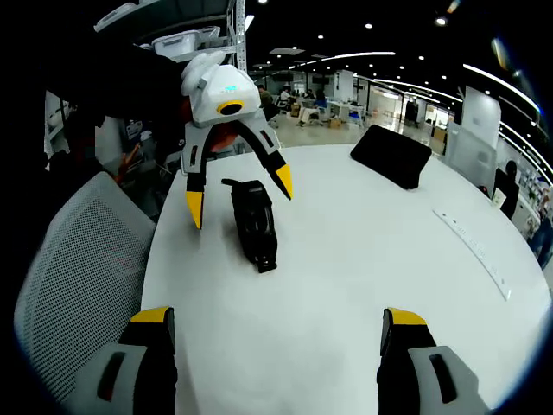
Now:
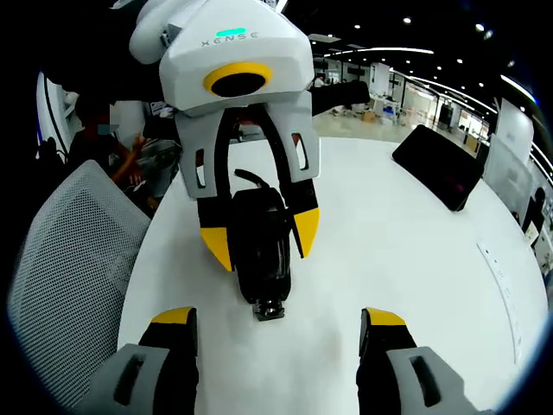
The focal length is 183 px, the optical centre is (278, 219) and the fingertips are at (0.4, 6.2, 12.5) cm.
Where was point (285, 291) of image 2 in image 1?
[274, 247]
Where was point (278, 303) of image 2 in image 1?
[271, 257]
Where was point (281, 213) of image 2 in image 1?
[264, 190]
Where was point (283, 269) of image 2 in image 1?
[272, 227]
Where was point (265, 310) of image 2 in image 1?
[263, 263]
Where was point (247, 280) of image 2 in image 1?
[249, 240]
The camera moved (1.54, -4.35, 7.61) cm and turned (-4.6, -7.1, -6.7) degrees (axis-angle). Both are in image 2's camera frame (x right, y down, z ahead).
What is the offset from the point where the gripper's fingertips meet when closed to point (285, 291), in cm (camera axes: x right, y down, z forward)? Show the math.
Same point in image 1: (274, 247)
Lens distortion: too large to triangulate
Depth by eye ≈ 15.1 cm
Right of the camera ≈ 0.6 cm
Down from the camera ≈ 6.3 cm
From the fingertips = (right, down, depth) - fingertips = (0.6, 6.3, 15.1) - (0.4, 6.2, 12.5) = (0.2, 0.1, 2.6) cm
Would the fingertips close on that exact spot? no
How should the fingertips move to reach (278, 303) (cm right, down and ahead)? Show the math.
Same point in image 1: (271, 257)
Lens distortion: too large to triangulate
Depth by eye ≈ 15.0 cm
Right of the camera ≈ -0.1 cm
Down from the camera ≈ 7.4 cm
From the fingertips = (right, down, depth) - fingertips = (-0.1, 7.4, 15.0) - (0.4, 6.2, 12.5) = (-0.5, 1.2, 2.5) cm
Would the fingertips close on that exact spot? no
